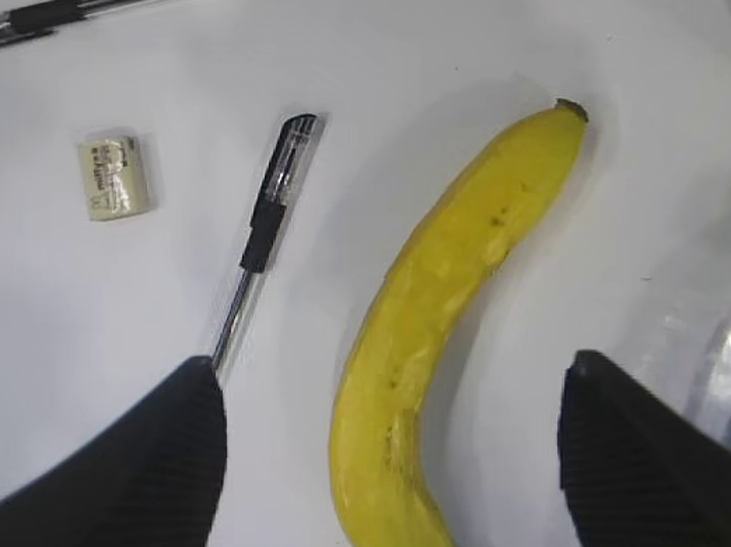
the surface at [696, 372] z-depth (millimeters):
265
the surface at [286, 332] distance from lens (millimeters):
289
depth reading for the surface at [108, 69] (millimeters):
297
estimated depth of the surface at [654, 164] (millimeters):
265
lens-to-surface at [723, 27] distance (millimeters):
259
